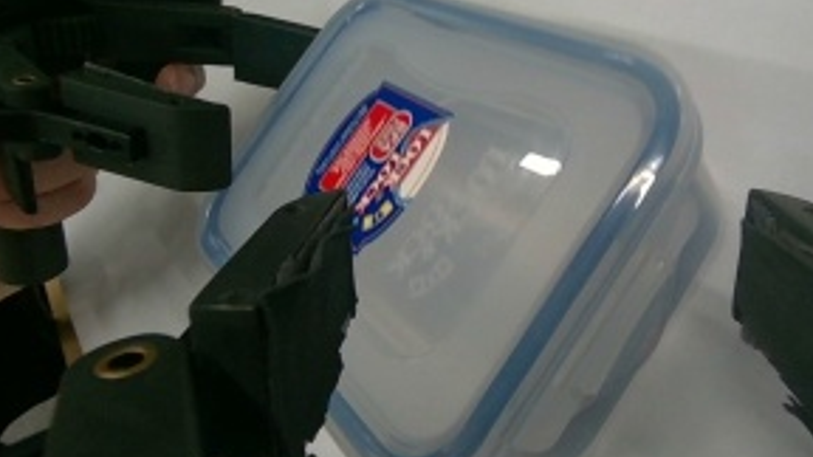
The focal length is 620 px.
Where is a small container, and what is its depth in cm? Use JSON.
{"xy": [503, 133], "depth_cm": 12.2}
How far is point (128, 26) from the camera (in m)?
0.203
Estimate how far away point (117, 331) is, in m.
0.274
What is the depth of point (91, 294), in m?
0.301
